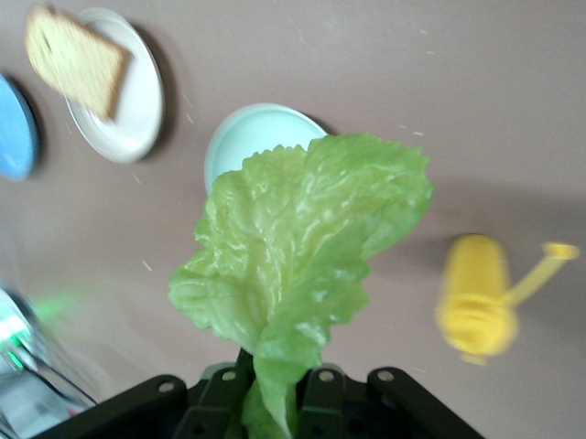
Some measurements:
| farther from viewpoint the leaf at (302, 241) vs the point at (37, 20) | The point at (37, 20). |
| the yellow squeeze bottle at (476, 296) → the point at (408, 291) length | 18.1 cm. |
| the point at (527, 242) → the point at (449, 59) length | 19.6 cm. |
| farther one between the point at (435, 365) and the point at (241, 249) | The point at (435, 365). |
